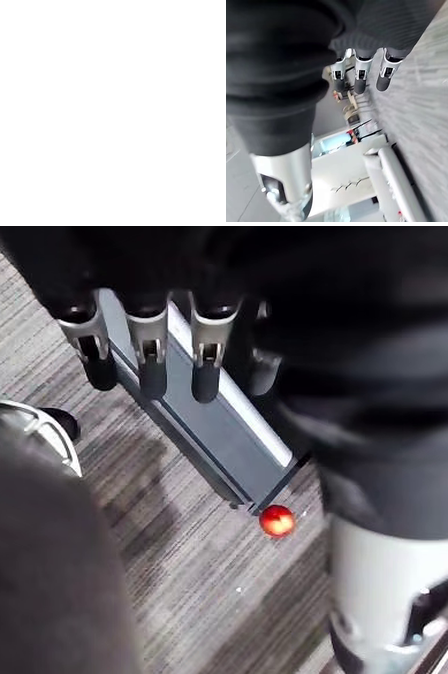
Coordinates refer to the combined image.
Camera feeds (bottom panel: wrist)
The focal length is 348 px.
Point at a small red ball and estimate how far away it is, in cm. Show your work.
Location: (275, 522)
Edge pixels: (264, 533), (289, 509)
Size in pixels = √((289 − 264)² + (533 − 509)²) = 35 px
Physical size ≈ 6.2 cm
Depth = focal length × physical size / size in pixels = 348 × 6.2 / 35 = 61.6 cm
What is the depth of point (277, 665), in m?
0.708
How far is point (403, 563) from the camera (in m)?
0.079
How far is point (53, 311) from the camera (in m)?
0.114
